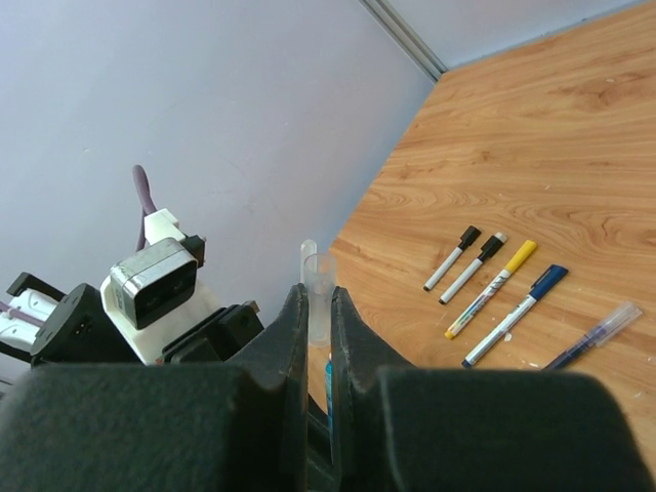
The z-distance from the camera to the spot at (x=352, y=109) is 34.3 inches.
For the spot at (x=644, y=171) versus the spot at (x=496, y=233), the deeper object is the spot at (x=496, y=233).
The spot at (x=538, y=26) appears at a camera distance of 26.5 inches.
As far as I can tell, the spot at (x=247, y=111) is 31.1 inches from the camera.
The spot at (x=641, y=271) and the spot at (x=580, y=251) differ in depth, and the closer of them is the spot at (x=641, y=271).
